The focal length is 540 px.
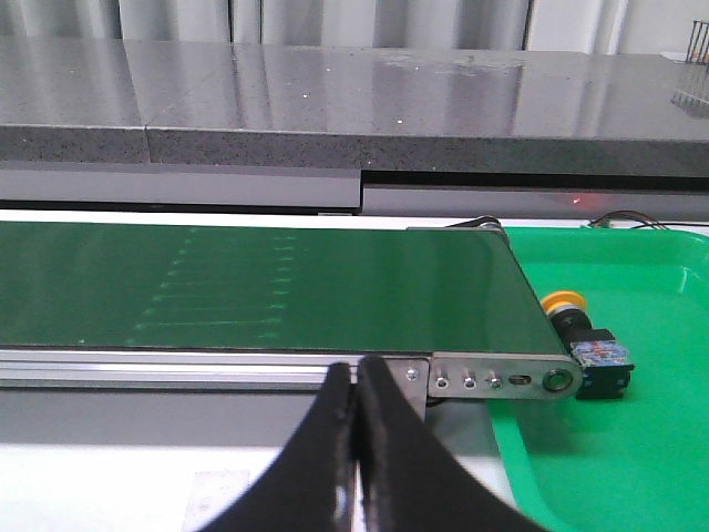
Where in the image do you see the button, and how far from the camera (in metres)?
(563, 300), 0.409 metres

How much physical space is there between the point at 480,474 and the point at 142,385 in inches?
7.80

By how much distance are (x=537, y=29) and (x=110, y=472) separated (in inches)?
44.81

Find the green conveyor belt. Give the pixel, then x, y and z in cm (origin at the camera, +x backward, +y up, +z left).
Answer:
(277, 289), at (-34.9, -2.4, 4.7)

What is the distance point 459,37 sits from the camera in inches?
46.11

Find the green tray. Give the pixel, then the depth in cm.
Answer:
[643,443], 33.0 cm

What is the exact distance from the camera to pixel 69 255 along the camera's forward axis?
1.255ft

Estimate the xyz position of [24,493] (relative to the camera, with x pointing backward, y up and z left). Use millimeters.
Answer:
(-297, -130, 177)

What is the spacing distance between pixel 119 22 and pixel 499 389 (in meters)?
1.159

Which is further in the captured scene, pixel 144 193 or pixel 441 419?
pixel 144 193

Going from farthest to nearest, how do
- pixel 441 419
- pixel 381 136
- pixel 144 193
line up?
pixel 144 193
pixel 381 136
pixel 441 419

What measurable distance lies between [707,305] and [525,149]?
223mm

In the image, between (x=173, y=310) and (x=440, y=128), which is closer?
(x=173, y=310)

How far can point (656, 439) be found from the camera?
33.4 centimetres

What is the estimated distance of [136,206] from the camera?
0.624 m

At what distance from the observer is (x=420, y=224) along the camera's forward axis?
604 mm

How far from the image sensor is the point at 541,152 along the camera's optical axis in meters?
0.578

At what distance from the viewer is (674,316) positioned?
1.489 feet

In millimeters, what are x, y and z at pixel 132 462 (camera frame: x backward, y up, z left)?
(-317, -121, 126)

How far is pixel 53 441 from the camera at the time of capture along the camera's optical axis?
0.329 m
